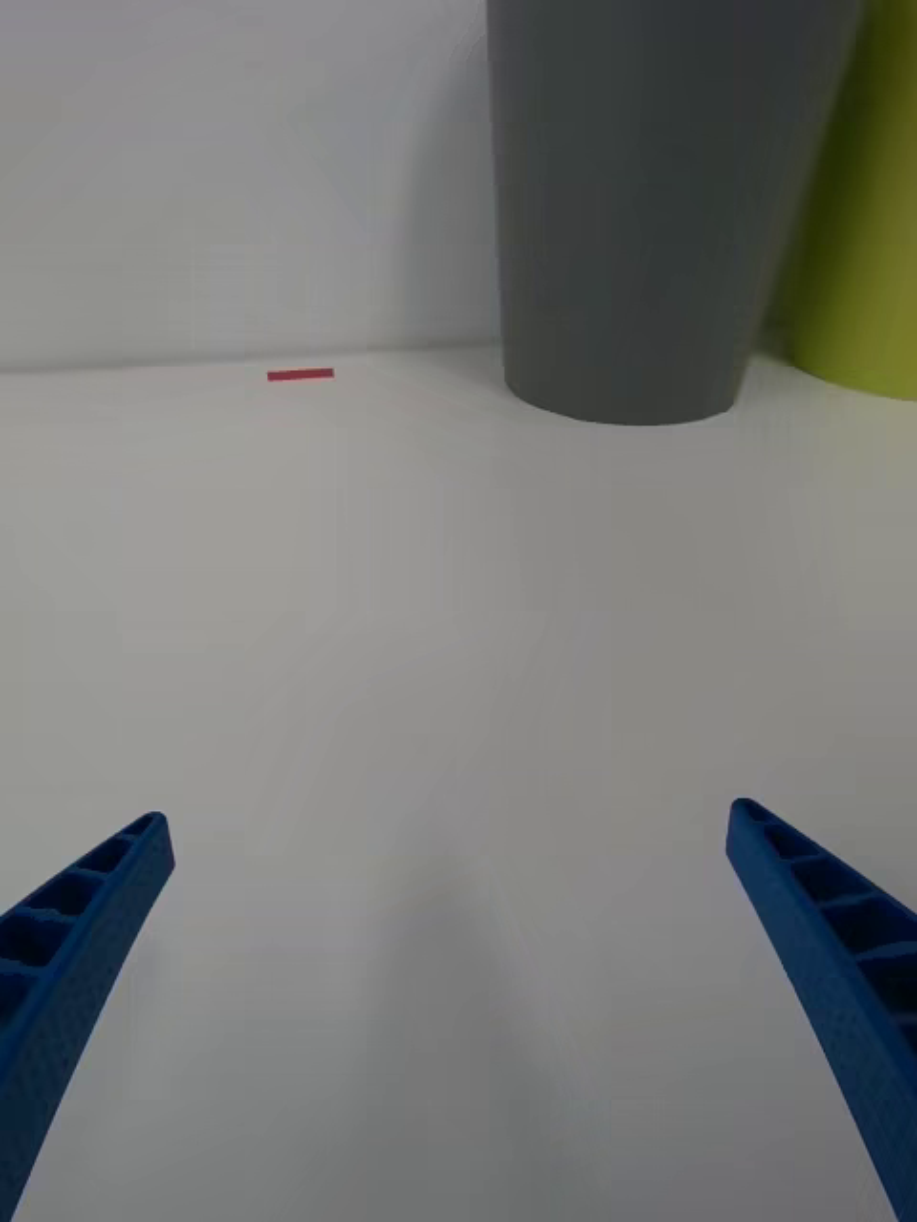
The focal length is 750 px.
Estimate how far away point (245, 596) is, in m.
0.302
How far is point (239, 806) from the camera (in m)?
0.211
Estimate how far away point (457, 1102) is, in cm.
14.5
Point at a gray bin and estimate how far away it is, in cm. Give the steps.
Position in the image: (648, 201)
Edges: (497, 211), (793, 211)
Apparent size = 793 - 497 = 296 px
Actual size: about 16.1 cm
Depth = focal length * actual size / apparent size = 750 * 16.1 / 296 = 40.8 cm
